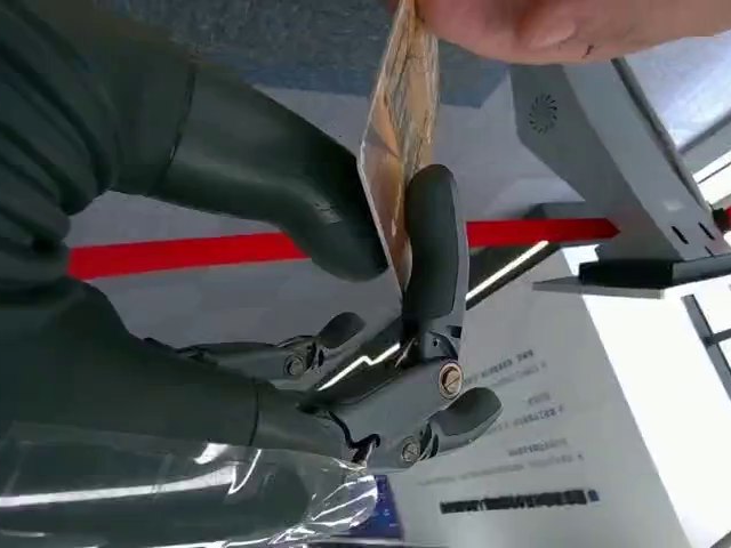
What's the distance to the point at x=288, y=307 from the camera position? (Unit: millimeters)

3496

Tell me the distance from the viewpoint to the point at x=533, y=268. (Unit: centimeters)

312

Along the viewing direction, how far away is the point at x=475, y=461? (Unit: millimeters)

3768

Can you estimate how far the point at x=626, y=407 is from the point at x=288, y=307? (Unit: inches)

88

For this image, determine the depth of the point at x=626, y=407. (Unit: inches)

102

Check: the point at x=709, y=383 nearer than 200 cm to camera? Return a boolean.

False

